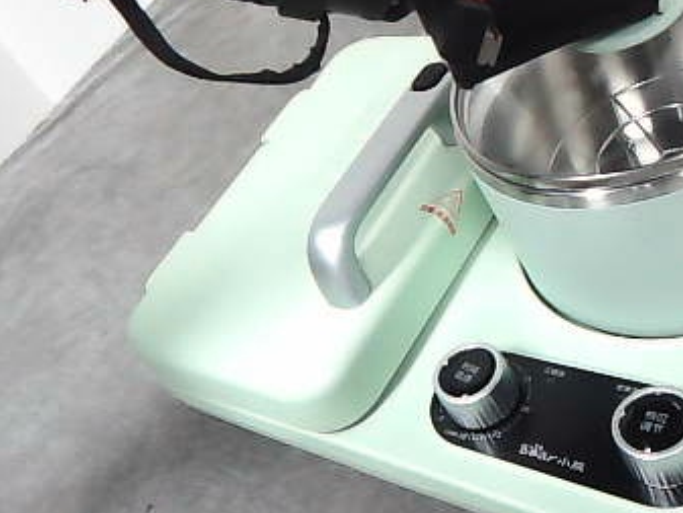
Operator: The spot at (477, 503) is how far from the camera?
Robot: It's roughly 374 mm from the lens.
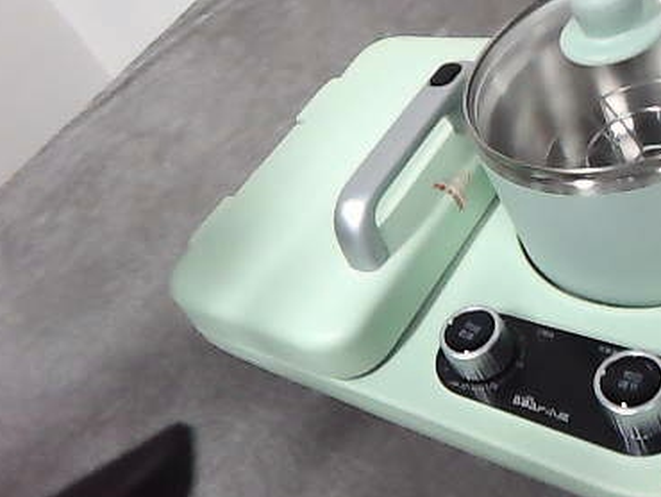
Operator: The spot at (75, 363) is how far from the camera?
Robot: It's roughly 651 mm from the lens.
